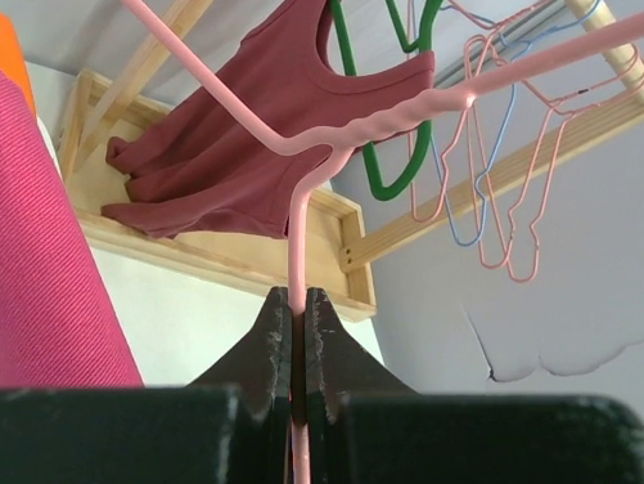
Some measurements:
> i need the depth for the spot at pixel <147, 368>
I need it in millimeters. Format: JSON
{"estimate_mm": 606}
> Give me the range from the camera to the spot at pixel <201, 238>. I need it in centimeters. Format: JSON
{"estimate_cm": 72.0}
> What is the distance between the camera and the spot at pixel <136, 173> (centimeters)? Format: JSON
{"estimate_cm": 69.2}
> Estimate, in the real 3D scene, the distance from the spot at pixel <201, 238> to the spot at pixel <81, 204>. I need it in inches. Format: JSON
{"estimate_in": 6.6}
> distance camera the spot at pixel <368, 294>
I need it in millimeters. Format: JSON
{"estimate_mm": 929}
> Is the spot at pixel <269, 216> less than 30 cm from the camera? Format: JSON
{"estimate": false}
